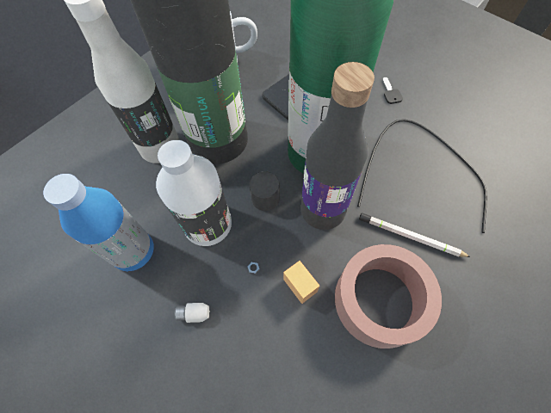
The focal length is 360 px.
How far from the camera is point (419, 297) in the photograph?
0.400 meters

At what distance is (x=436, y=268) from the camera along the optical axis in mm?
440

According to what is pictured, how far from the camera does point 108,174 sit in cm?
50.9

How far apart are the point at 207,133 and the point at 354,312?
0.272 metres

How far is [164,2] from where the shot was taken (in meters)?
0.299

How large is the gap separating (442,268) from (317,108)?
9.78 inches

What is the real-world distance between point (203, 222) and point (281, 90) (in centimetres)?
27.1

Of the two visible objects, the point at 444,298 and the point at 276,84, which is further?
the point at 276,84

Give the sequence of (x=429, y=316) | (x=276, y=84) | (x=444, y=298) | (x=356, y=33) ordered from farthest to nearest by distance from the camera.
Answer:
1. (x=276, y=84)
2. (x=444, y=298)
3. (x=429, y=316)
4. (x=356, y=33)

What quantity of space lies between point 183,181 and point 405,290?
0.286 m

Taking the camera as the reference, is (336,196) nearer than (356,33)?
No

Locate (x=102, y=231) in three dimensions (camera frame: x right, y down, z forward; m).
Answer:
(-0.167, 0.025, 0.348)

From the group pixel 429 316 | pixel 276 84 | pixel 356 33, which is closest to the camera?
pixel 356 33

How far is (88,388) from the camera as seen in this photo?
390 millimetres

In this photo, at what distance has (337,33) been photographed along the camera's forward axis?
29.4 cm

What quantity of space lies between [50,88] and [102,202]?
191.3 cm

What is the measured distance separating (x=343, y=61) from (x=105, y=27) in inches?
8.92

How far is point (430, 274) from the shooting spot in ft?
1.275

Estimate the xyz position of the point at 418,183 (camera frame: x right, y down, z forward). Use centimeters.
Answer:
(19.6, -3.1, 49.3)

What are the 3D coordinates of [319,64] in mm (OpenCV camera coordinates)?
(40, -129, 326)

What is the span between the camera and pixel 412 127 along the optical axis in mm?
534

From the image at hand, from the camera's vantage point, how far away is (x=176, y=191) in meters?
0.348

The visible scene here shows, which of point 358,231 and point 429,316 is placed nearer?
point 429,316
